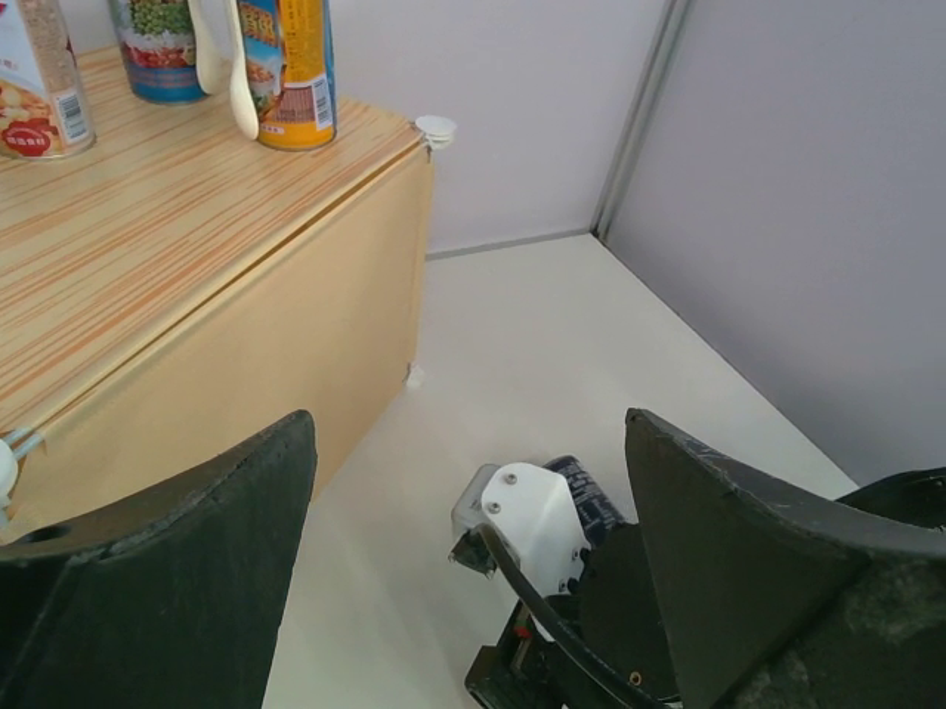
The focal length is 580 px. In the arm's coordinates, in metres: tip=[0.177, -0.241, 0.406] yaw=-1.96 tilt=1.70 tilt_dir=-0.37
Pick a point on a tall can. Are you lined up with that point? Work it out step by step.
Tall can: at (287, 33)
Spot straight below the gripper: below the image
Offset right in the image: about -0.122 m
Offset up in the image: about 0.326 m
Image right, in the arm's axes = (cos(yaw), sin(yaw)) = (cos(-1.96), sin(-1.96)) = (-0.379, -0.925)
Image up, in the arm's axes = (-sin(yaw), cos(yaw)) = (0.925, -0.379)
Move = offset right * image right + offset up * image up = -0.122 * (-0.379, -0.925) + 0.326 * (0.925, -0.379) = (0.348, -0.011) m
New position = tip + move = (0.177, -0.241) + (0.348, -0.011) = (0.525, -0.252) m
Distance to move = sqrt(0.348^2 + (-0.011)^2) = 0.348 m
Lined up (within 0.02 m)? 0.348 >= 0.02, so no
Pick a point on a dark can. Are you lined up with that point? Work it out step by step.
Dark can: at (152, 28)
Spot straight below the gripper: below the image
Offset right in the image: about -0.234 m
Offset up in the image: about 0.380 m
Image right, in the arm's axes = (cos(yaw), sin(yaw)) = (cos(-1.96), sin(-1.96)) = (-0.379, -0.925)
Image up, in the arm's axes = (-sin(yaw), cos(yaw)) = (0.925, -0.379)
Move = offset right * image right + offset up * image up = -0.234 * (-0.379, -0.925) + 0.380 * (0.925, -0.379) = (0.440, 0.072) m
New position = tip + move = (0.177, -0.241) + (0.440, 0.072) = (0.617, -0.169) m
Distance to move = sqrt(0.440^2 + 0.072^2) = 0.446 m
Lined up (within 0.02 m)? 0.446 >= 0.02, so no
